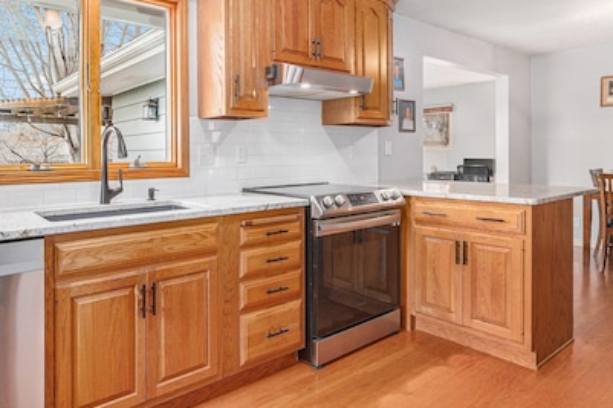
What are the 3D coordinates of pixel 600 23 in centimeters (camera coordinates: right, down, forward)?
(269, -170, 467)

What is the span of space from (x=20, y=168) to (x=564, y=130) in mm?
5848

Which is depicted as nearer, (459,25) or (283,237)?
(283,237)

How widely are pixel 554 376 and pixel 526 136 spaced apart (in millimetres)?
3997

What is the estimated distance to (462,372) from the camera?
275 centimetres

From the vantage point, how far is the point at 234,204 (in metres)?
2.35

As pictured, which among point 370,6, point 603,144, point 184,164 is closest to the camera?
point 184,164

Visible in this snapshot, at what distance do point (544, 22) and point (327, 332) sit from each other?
12.0 feet

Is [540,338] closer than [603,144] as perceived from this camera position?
Yes

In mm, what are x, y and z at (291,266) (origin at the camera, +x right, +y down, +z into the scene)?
(-93, 325, 2557)

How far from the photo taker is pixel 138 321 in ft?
6.35

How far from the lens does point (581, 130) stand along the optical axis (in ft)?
19.1

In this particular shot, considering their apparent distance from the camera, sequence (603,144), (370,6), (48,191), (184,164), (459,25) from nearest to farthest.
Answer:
1. (48,191)
2. (184,164)
3. (370,6)
4. (459,25)
5. (603,144)

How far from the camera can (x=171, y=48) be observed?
8.71ft

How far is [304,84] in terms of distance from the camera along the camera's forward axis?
2729mm

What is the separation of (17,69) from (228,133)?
1241 millimetres

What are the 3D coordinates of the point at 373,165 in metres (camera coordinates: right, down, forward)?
(0.53, -0.32, 3.95)

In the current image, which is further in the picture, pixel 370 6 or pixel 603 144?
pixel 603 144

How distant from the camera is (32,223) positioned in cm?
166

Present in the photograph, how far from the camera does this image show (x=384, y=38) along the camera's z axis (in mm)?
3455

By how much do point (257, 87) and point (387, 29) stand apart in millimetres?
1331

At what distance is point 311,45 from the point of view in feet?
9.62

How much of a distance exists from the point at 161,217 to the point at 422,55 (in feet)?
10.8
